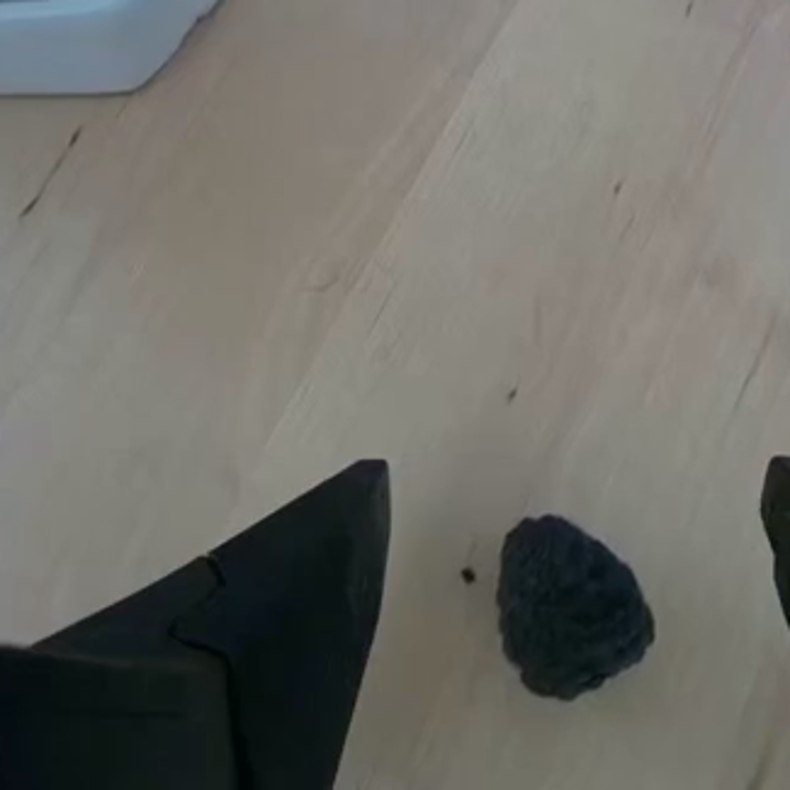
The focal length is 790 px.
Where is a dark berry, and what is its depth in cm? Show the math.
Location: (574, 608)
Endpoints: (523, 521), (603, 682)
Span in pixels = sqrt((603 - 523)^2 + (682 - 521)^2) = 180 px
Real span ≈ 2.8 cm
Depth = focal length * real span / span in pixels = 790 * 2.8 / 180 = 12.3 cm
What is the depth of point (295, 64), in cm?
16.7
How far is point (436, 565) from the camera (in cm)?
13.9
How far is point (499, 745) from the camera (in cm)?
13.1
